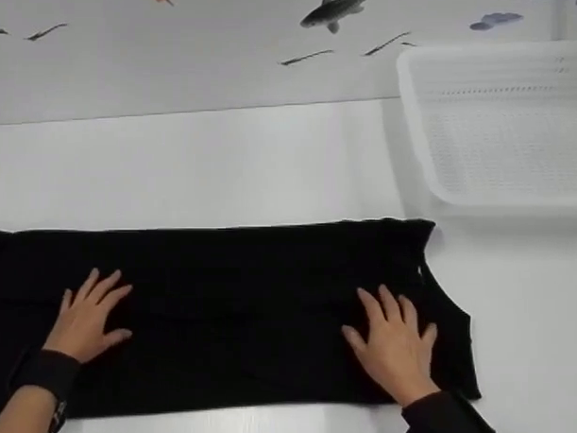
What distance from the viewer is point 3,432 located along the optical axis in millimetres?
412

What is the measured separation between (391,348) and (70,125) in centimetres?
60.5

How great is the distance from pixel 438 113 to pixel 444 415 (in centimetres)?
46.2

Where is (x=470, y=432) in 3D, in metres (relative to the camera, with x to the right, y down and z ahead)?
(0.160, 0.198, 0.531)

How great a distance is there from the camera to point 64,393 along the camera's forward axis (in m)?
0.493

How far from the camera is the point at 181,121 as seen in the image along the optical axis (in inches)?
33.43

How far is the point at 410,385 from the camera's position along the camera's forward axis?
577 millimetres

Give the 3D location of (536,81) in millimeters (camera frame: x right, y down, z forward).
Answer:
(358, -205, 870)

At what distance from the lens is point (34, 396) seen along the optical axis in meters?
0.460

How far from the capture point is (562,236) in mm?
799

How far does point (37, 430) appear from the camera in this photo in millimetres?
436

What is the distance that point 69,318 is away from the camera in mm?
581

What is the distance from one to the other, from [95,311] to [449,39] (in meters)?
0.628

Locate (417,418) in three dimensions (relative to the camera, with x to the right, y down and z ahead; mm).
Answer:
(118, 195, 546)

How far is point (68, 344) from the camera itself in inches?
21.13
